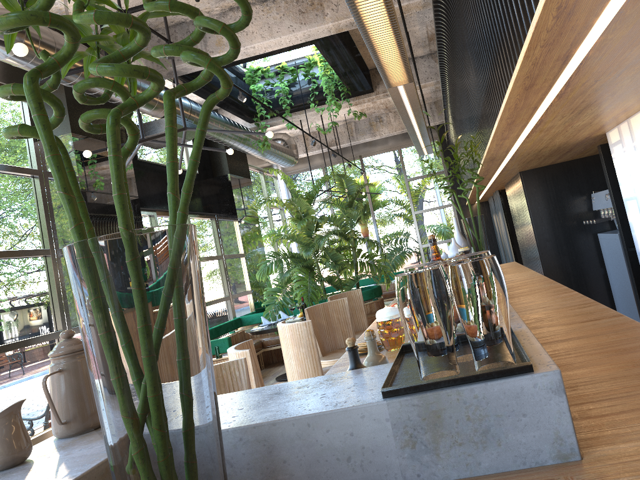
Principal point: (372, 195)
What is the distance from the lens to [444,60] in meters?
6.60

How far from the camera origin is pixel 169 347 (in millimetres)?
819

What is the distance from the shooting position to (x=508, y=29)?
239 cm

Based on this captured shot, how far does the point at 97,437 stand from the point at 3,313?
15.0 feet

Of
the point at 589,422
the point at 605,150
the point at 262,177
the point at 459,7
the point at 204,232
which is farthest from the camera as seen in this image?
the point at 262,177

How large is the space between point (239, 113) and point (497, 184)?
420cm

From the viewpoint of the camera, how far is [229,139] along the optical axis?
8.32m

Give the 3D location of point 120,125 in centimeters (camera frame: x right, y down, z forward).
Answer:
(-49, -14, 108)

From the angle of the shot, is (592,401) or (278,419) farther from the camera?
(592,401)

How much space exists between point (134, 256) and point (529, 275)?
3.55 m

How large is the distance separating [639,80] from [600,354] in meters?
1.80

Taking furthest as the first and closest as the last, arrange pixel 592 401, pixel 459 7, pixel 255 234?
pixel 255 234 → pixel 459 7 → pixel 592 401

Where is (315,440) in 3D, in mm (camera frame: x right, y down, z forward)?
(-102, 442, 1001)

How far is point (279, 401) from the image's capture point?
115cm

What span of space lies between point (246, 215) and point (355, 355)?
8.84 m

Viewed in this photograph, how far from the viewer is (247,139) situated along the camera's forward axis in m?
8.85

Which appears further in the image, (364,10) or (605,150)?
(605,150)

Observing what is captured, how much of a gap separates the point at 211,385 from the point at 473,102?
171 inches

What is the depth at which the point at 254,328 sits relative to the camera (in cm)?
758

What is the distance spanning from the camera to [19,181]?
5.41m

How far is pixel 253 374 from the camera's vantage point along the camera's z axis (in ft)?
8.93

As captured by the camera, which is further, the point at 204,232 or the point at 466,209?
the point at 466,209

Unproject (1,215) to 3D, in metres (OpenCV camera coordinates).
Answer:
(-3.41, 0.19, 5.09)
